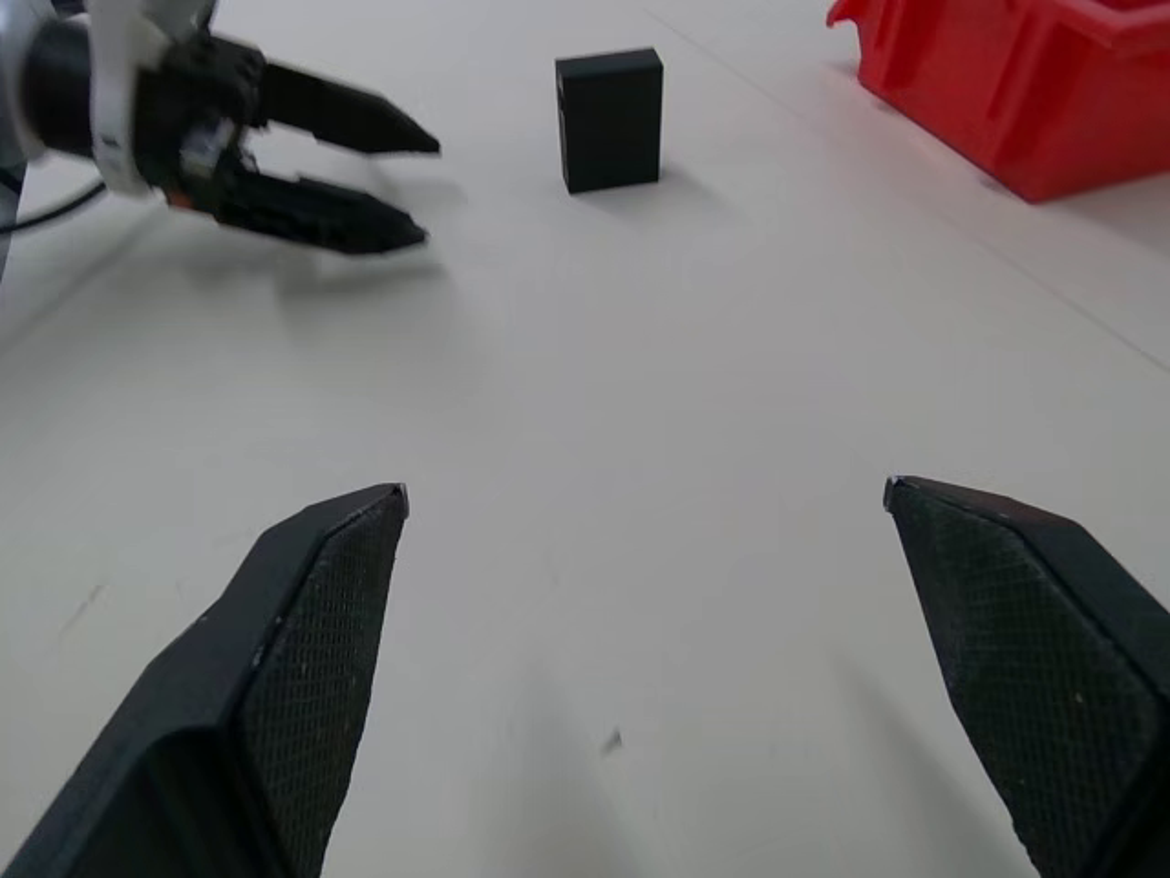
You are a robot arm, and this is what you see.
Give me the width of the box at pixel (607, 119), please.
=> 4.6 cm
